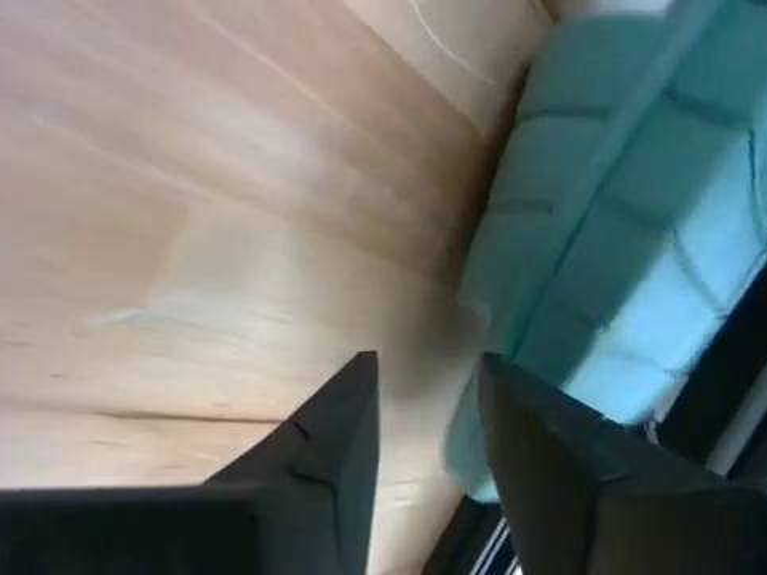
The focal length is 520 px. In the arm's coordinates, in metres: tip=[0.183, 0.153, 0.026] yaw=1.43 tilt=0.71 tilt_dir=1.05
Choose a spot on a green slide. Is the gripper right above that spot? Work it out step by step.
Green slide: at (651, 208)
Going straight down, the gripper lands at: (341, 292)
Error right in the picture ≈ 0.042 m
Error up in the picture ≈ 0.031 m
Picture right, in the arm's axes = (cos(yaw), sin(yaw)) = (cos(1.43), sin(1.43)) = (0.140, 0.990)
Picture up, in the arm's axes = (-sin(yaw), cos(yaw)) = (-0.990, 0.140)
Move = error right × picture right + error up × picture up = 0.042 × (0.140, 0.990) + 0.031 × (-0.990, 0.140) = (-0.025, 0.046) m
New position = tip + move = (0.183, 0.153) + (-0.025, 0.046) = (0.158, 0.199) m
Length of the move = √((-0.025)² + 0.046²) = 0.052 m
Lined up (within 0.02 m)? 0.052 ≥ 0.02, so no
